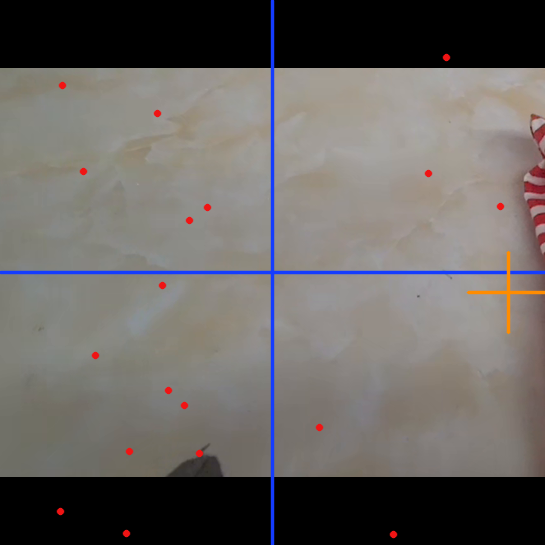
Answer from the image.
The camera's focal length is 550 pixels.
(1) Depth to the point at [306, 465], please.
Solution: ~186 mm.
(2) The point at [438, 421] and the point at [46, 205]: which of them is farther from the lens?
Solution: The point at [46, 205].
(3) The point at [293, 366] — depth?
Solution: ~205 mm.
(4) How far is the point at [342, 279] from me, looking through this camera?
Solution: ~219 mm.
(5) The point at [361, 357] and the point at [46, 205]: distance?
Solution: ~145 mm.
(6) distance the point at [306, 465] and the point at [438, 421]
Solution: ~42 mm.
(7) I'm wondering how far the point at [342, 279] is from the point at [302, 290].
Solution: ~15 mm.
